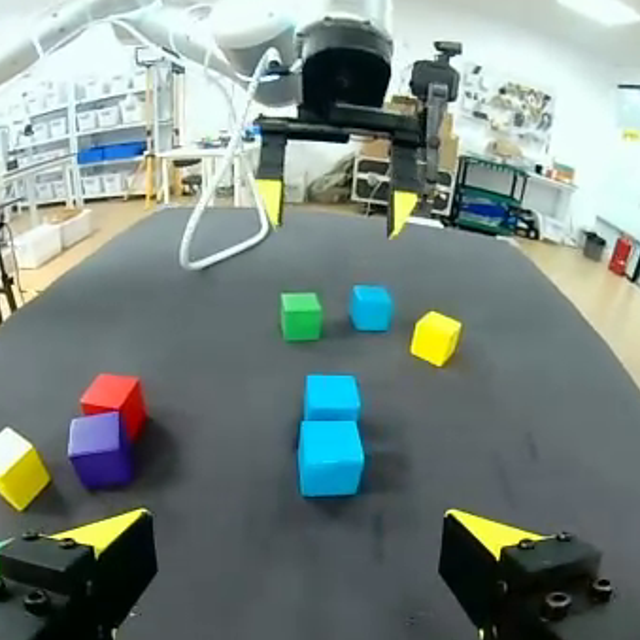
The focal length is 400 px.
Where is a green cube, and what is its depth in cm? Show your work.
Pixel: (297, 306)
Edge pixels: (302, 293), (302, 340)
Size in the image = 340 - 293 = 47 px
Physical size ≈ 4.0 cm
Distance = focal length × physical size / size in the image = 400 × 4.0 / 47 = 34.0 cm
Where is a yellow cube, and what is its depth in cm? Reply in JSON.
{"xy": [12, 465], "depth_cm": 16.4}
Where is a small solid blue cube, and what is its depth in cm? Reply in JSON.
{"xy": [369, 301], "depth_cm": 34.0}
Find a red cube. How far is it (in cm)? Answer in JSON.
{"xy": [114, 391], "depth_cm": 22.0}
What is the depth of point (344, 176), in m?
3.831
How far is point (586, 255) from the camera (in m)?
3.721
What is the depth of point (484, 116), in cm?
345.1
